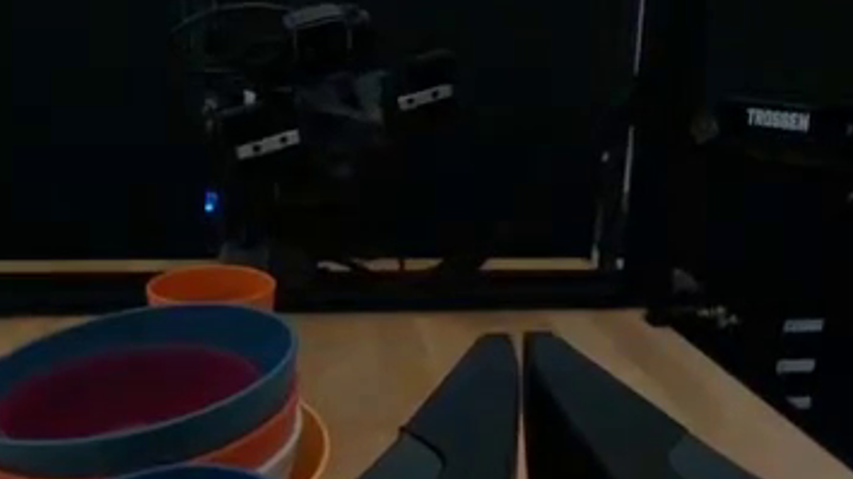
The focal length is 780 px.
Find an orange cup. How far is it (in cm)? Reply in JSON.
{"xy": [208, 282], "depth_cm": 48.9}
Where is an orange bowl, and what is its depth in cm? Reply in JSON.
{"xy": [309, 463], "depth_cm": 35.7}
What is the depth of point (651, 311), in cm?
77.4
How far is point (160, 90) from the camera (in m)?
1.339
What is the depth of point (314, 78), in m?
0.579
